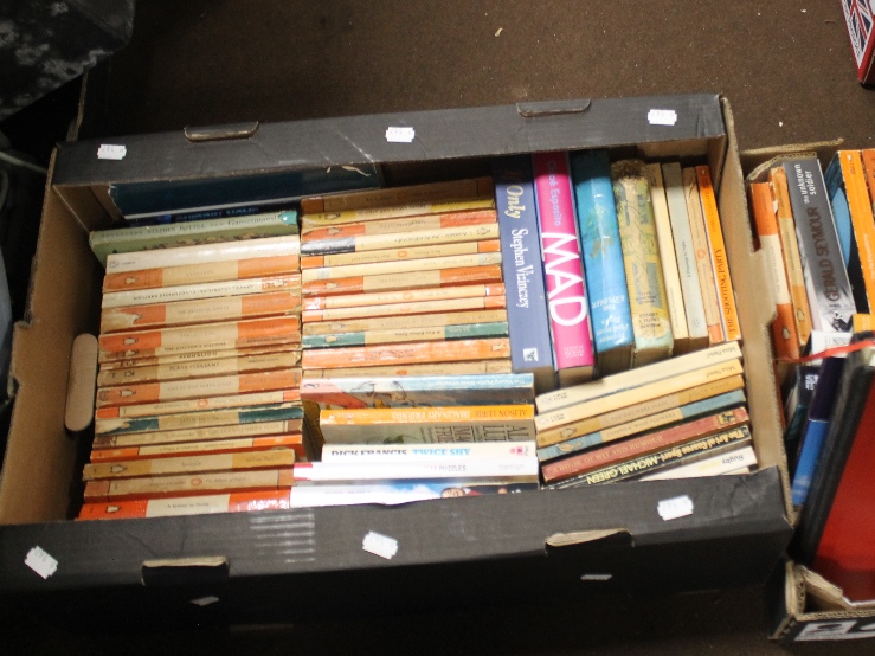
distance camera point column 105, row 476 Approx. 115.0 centimetres.
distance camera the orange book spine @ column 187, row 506 Approx. 113.8 centimetres.
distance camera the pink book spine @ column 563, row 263 Approx. 117.0 centimetres.
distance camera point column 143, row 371 Approx. 116.9 centimetres.
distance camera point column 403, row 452 Approx. 113.3 centimetres.
